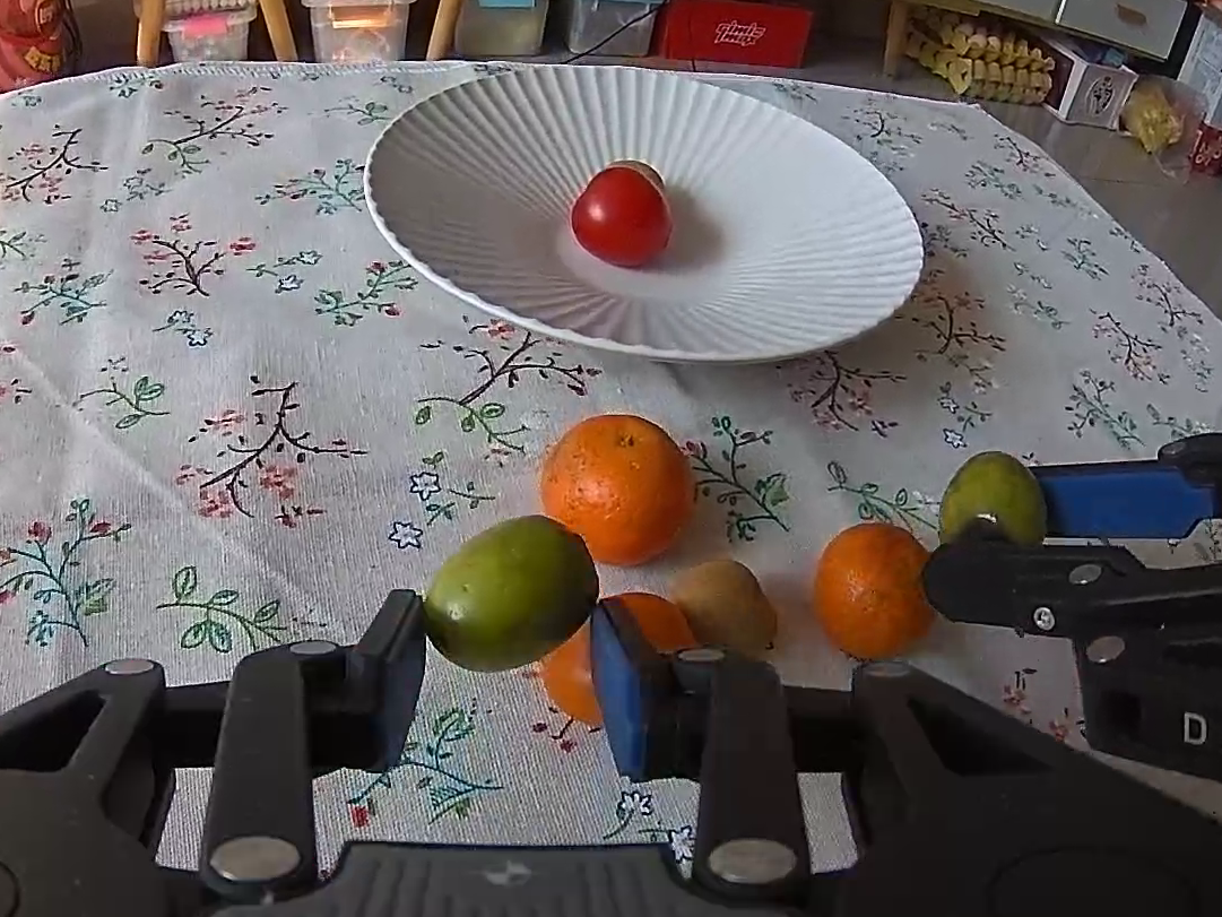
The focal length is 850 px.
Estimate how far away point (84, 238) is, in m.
0.318
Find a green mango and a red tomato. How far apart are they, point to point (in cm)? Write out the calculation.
Green mango: at (512, 594), depth ≈ 14.6 cm
Red tomato: at (622, 216), depth ≈ 30.5 cm
Difference across the image ≈ 11.4 cm
Depth difference = 30.5 − 14.6 = 15.9 cm
Total distance = √(difference across the image² + depth difference²) = √(11.4² + 15.9²) = 19.6 cm
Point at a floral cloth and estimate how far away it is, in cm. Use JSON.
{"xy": [77, 383], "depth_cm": 26.0}
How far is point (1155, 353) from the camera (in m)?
0.342
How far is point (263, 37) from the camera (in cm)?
115.5
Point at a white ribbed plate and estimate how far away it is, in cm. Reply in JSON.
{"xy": [813, 278], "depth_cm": 29.7}
